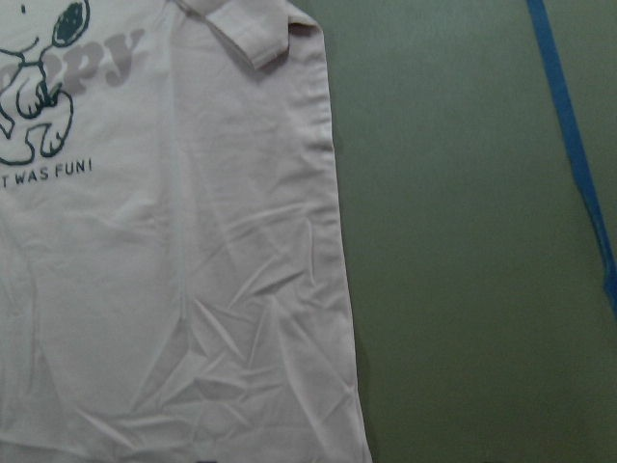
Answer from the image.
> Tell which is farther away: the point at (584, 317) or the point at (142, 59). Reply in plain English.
The more distant is the point at (142, 59).
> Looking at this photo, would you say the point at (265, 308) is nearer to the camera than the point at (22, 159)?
Yes.
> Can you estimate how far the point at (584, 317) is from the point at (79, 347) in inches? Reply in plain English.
About 13.1 inches.
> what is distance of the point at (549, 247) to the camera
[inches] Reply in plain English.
It's 10.4 inches away.
